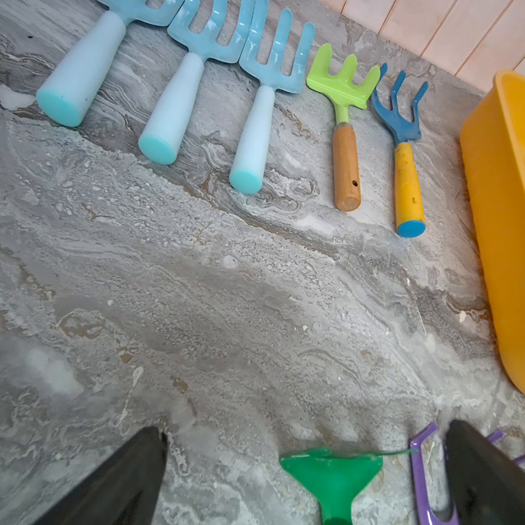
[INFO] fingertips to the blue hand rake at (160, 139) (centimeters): 20.0
